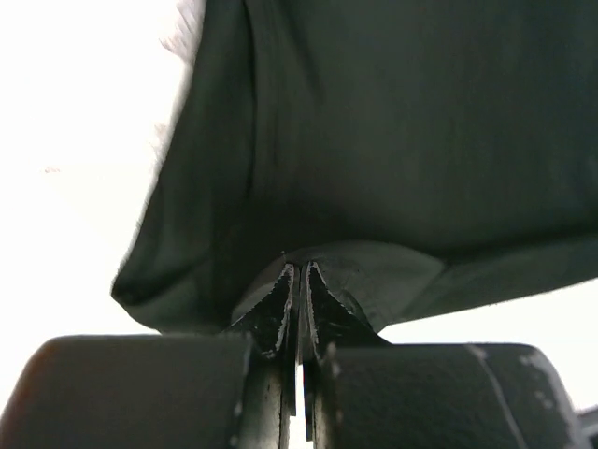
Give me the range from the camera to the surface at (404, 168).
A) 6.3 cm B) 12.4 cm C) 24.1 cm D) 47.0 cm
C)
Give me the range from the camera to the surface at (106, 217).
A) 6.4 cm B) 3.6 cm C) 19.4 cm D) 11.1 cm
C)
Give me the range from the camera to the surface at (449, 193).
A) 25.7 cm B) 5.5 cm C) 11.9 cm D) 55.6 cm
A)
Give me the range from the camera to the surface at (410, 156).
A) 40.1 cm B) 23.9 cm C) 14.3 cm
B)
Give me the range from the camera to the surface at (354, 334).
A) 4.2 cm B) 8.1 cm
B)
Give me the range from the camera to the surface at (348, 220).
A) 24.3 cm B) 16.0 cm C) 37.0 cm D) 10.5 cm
A)
